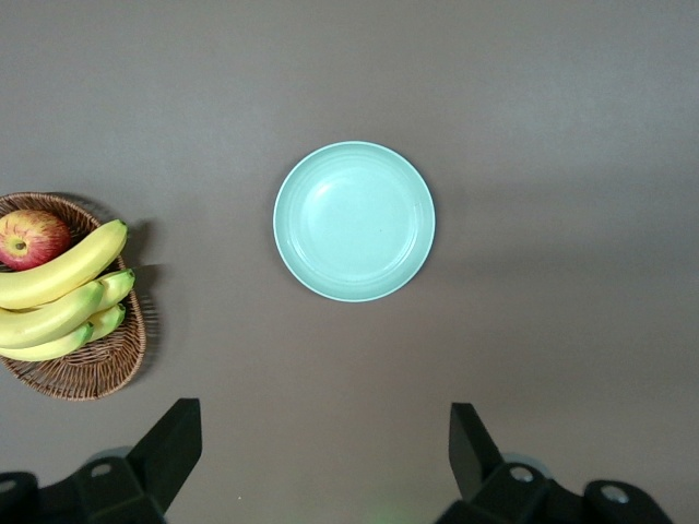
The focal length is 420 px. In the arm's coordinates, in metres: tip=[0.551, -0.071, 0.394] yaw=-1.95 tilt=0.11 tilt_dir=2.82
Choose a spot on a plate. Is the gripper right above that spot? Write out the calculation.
Plate: pixel (353, 207)
Going straight down, the gripper lands at: (343, 256)
Gap right in the picture: about 0.015 m
Gap up in the picture: about 0.063 m
Picture right, in the arm's axes = (cos(yaw), sin(yaw)) = (cos(-1.95), sin(-1.95)) = (-0.370, -0.929)
Picture up, in the arm's axes = (-sin(yaw), cos(yaw)) = (0.929, -0.370)
Move = gap right * picture right + gap up * picture up = 0.015 * (-0.370, -0.929) + 0.063 * (0.929, -0.370) = (0.053, -0.037) m
Goal = tip + move = (0.551, -0.071) + (0.053, -0.037) = (0.604, -0.108) m
Distance to move = sqrt(0.053^2 + (-0.037)^2) = 0.065 m
Lined up (within 0.02 m)? 0.065 >= 0.02, so no
